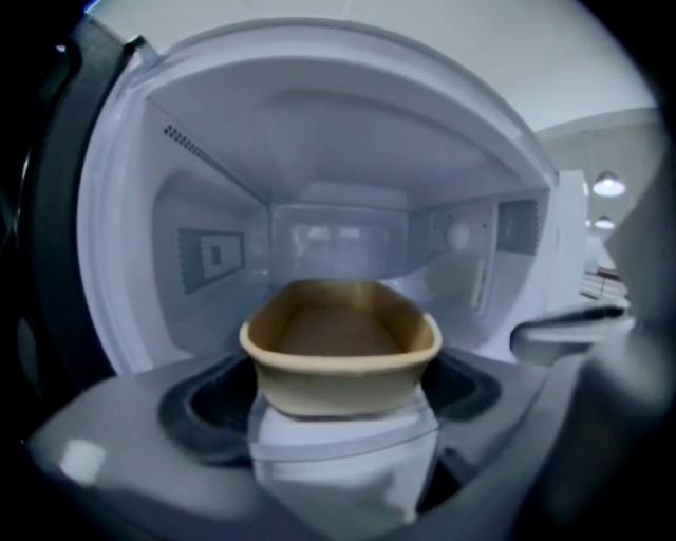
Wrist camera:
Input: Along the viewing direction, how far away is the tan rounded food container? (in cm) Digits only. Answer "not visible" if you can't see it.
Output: 11.4
